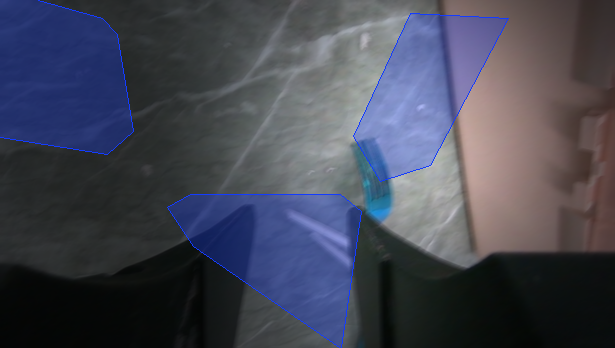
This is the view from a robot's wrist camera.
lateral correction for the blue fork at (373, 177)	Right
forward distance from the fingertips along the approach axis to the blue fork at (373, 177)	0.046 m
